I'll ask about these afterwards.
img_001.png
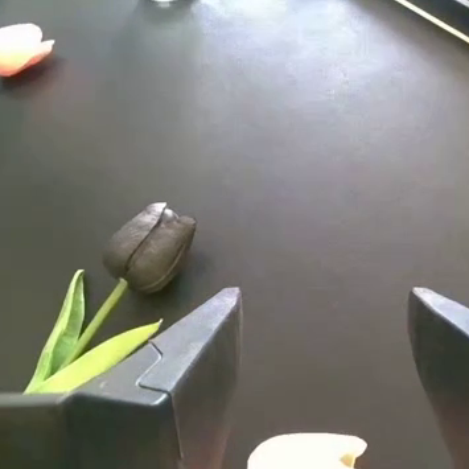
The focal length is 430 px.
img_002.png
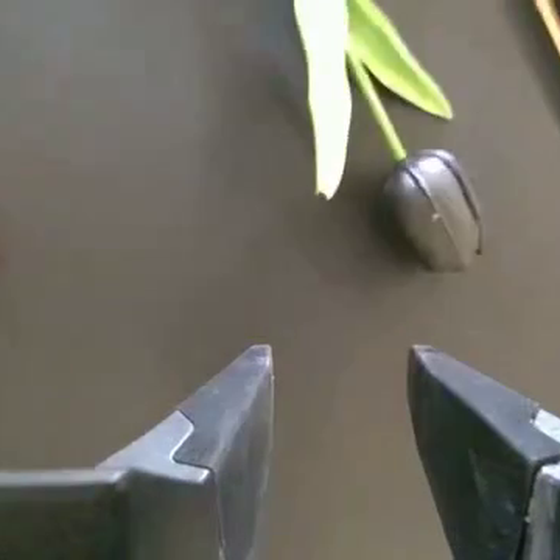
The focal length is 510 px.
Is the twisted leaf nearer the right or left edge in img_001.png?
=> left
